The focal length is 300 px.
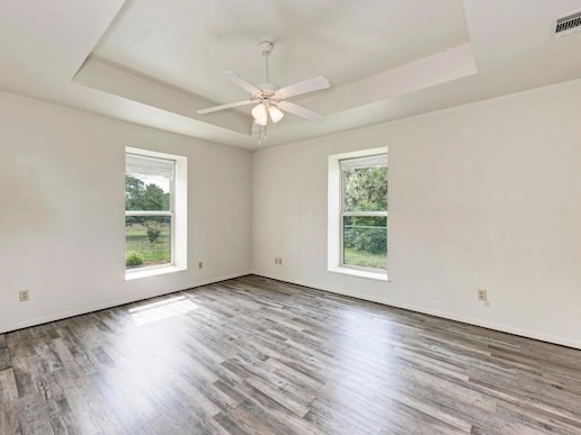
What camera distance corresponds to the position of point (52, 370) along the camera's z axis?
220 cm

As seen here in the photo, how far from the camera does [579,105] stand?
2.88m

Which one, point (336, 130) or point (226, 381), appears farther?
point (336, 130)

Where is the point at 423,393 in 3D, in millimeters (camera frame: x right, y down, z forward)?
(897, 1199, 2132)

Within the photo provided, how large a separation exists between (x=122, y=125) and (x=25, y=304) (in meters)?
2.29

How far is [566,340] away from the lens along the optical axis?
9.71ft

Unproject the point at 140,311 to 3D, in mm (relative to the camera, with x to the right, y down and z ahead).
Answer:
(-1814, 1134, 3496)

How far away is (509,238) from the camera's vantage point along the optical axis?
3218mm

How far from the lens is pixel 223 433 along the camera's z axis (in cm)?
169

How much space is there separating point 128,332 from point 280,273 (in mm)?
2711

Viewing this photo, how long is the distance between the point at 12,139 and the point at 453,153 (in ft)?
15.5

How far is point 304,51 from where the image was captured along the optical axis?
2696mm

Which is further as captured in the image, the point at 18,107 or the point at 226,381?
the point at 18,107

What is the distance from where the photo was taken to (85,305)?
11.1ft

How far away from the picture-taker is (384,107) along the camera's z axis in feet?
11.1

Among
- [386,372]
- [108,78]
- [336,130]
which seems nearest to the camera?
[386,372]

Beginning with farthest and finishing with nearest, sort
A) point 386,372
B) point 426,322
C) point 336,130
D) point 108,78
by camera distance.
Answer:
1. point 336,130
2. point 426,322
3. point 108,78
4. point 386,372

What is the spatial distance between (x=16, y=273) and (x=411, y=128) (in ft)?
15.4

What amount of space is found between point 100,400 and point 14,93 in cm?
305

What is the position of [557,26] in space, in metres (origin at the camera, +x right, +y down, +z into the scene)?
(1.75, -1.26, 2.06)

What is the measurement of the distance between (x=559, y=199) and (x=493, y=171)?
581 millimetres

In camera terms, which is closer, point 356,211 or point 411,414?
point 411,414

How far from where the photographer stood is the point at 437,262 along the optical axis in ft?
12.0
